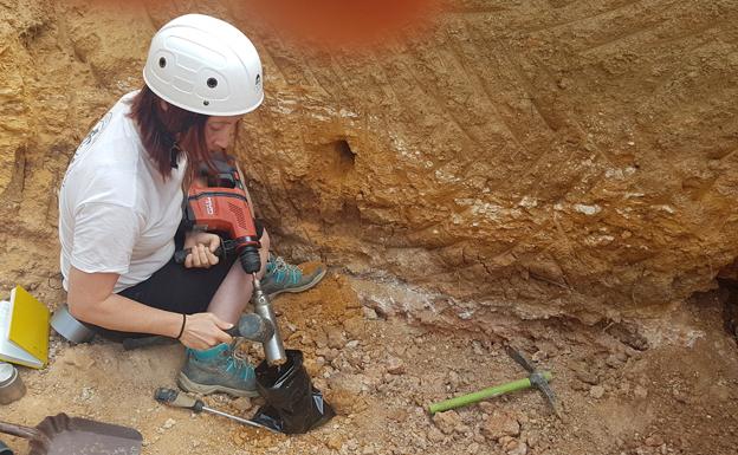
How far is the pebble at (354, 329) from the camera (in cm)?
295.1
